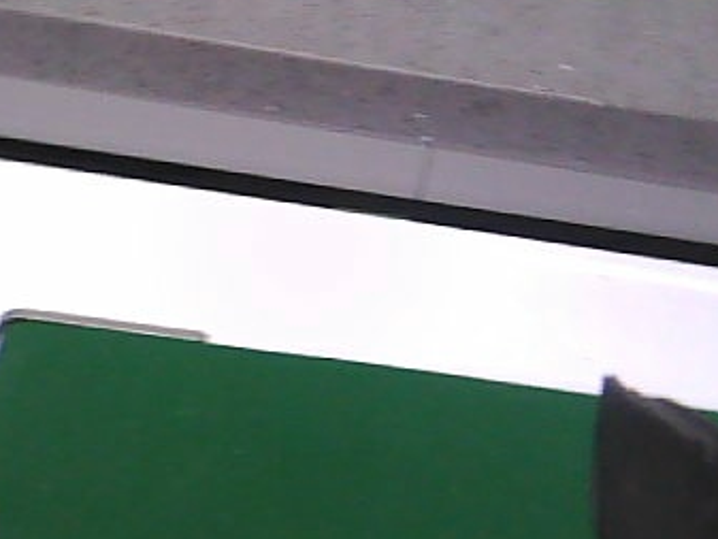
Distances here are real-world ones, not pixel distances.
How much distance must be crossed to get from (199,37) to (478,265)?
0.19 meters

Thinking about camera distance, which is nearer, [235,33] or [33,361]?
[33,361]

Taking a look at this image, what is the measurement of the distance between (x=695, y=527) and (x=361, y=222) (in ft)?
1.62

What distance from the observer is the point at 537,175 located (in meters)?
0.58

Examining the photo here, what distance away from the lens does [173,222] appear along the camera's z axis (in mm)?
557

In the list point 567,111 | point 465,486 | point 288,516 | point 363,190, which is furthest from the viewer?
point 363,190

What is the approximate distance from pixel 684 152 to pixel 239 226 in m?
0.24

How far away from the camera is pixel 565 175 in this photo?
1.893ft

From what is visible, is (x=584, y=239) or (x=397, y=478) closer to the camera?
(x=397, y=478)

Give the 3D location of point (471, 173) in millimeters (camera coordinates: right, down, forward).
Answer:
(62, -53, 578)

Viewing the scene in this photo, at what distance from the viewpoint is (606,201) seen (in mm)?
590

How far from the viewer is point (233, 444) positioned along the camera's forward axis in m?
0.37

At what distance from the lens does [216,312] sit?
1.674 ft

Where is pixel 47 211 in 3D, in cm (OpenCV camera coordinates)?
(-16.5, -3.0, 54.3)

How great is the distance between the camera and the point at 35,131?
0.57m

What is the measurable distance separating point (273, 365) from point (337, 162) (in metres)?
0.20

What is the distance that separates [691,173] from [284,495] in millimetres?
320

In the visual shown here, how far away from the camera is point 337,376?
1.310ft

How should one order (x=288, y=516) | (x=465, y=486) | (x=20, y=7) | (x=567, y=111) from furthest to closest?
1. (x=567, y=111)
2. (x=20, y=7)
3. (x=465, y=486)
4. (x=288, y=516)

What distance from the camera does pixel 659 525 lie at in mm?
103

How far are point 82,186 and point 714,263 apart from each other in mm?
363

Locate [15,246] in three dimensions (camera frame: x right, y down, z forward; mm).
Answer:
(-174, -12, 519)

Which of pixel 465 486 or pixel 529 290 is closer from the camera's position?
pixel 465 486
